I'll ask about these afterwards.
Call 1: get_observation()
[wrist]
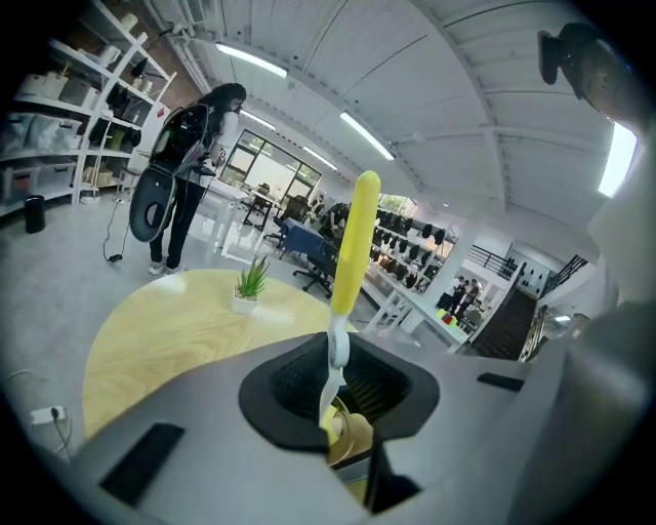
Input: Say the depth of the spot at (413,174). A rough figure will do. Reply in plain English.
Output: I'd say 3.0 m.
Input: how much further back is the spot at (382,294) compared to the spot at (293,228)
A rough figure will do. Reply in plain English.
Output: Something like 0.9 m.
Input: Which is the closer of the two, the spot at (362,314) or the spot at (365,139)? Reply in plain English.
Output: It's the spot at (362,314).
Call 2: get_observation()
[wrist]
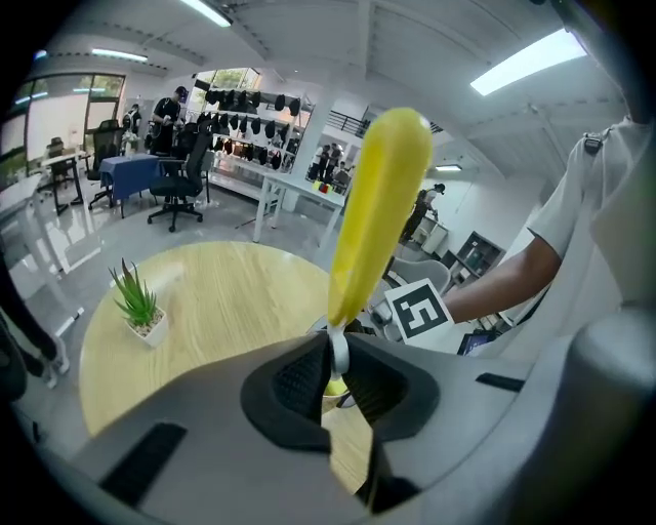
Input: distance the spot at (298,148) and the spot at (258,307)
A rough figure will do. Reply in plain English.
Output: Best guess: 3.0 m.
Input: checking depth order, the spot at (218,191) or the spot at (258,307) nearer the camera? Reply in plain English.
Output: That's the spot at (258,307).
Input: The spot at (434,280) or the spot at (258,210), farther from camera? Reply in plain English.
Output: The spot at (258,210), it's more distant.
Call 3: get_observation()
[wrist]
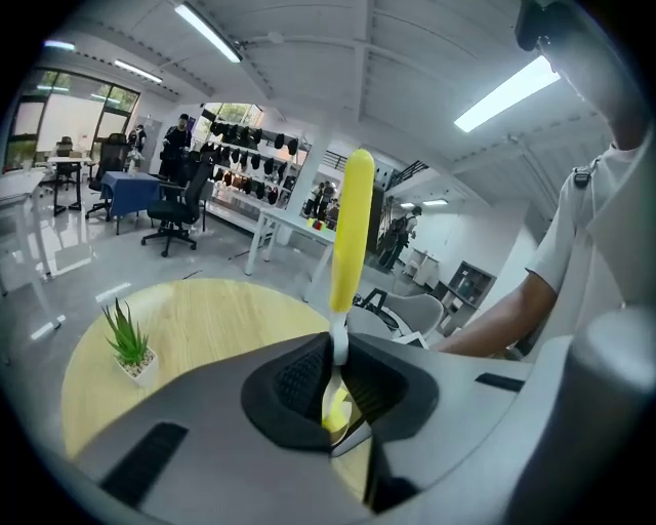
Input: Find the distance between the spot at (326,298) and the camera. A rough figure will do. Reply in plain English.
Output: The camera is 2.0 m from the spot at (326,298).
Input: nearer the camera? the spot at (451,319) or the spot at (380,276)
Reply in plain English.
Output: That would be the spot at (451,319).
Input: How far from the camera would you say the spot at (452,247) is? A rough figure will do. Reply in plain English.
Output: 3.5 m, roughly.
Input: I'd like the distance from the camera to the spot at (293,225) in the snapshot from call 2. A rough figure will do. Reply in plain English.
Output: Estimated at 2.5 m.
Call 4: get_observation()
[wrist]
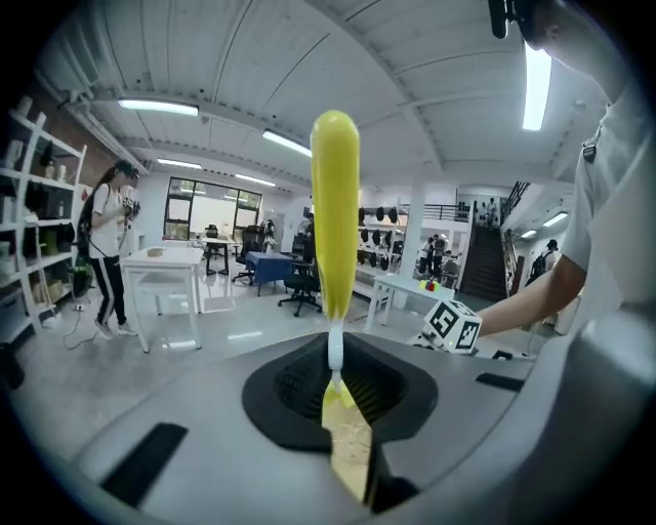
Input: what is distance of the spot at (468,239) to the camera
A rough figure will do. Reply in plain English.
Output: 3.6 m or so.
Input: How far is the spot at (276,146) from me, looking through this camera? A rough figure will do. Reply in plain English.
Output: 2.7 m, roughly.
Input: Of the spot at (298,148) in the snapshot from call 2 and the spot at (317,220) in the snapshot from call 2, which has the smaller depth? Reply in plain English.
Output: The spot at (298,148) in the snapshot from call 2 is nearer.
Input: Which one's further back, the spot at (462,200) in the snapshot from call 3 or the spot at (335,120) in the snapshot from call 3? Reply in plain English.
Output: The spot at (462,200) in the snapshot from call 3, I'd say.
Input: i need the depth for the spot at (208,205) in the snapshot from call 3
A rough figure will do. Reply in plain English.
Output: Roughly 2.6 m.
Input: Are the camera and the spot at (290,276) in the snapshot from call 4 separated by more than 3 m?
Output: No
